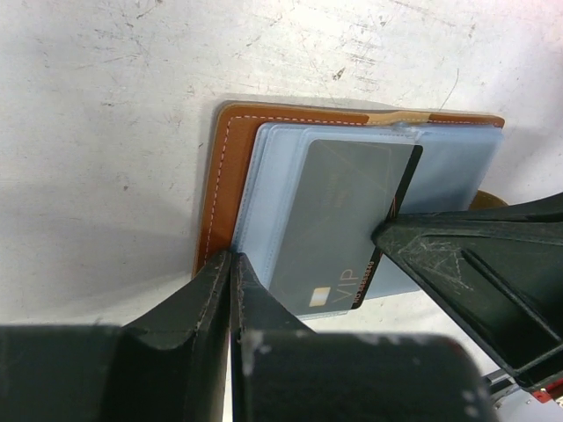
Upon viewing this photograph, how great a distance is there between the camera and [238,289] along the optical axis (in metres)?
0.099

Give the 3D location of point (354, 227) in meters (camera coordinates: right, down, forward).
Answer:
(0.031, 0.007, 0.172)

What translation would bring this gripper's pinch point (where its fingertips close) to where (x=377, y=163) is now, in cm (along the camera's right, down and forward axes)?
(5.9, -3.8, 1.1)

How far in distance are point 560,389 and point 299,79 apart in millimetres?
157

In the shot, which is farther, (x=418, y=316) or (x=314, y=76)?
(x=418, y=316)

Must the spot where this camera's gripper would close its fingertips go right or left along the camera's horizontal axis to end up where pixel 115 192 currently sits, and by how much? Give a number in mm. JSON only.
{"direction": "left", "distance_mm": 32}

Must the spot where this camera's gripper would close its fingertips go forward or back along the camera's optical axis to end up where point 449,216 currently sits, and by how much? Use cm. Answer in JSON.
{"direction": "forward", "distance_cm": 2.4}

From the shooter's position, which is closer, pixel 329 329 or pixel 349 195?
pixel 349 195

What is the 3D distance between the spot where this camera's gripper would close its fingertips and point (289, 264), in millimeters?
29

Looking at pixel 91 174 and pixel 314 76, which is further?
pixel 314 76

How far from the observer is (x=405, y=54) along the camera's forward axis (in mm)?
150

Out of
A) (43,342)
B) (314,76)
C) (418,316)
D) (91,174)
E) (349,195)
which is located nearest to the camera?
(43,342)

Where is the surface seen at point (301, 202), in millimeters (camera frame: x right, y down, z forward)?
(7, -3, 150)

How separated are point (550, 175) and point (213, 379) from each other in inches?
10.87

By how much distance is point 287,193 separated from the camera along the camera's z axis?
0.144 metres

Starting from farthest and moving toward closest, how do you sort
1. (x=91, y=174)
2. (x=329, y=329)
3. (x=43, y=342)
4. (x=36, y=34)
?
(x=329, y=329) → (x=91, y=174) → (x=36, y=34) → (x=43, y=342)

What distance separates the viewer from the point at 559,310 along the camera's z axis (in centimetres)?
16.2

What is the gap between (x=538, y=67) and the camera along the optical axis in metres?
0.201

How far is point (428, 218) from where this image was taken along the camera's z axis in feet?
0.565

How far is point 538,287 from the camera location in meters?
0.164

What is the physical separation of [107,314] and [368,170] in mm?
116

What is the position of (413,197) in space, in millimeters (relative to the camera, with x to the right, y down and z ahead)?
(60, -6, 181)

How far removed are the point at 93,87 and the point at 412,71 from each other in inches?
4.71

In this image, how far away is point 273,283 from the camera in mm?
167

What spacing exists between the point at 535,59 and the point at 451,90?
2.19 inches

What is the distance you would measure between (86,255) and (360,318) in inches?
6.79

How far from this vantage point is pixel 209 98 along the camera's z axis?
116mm
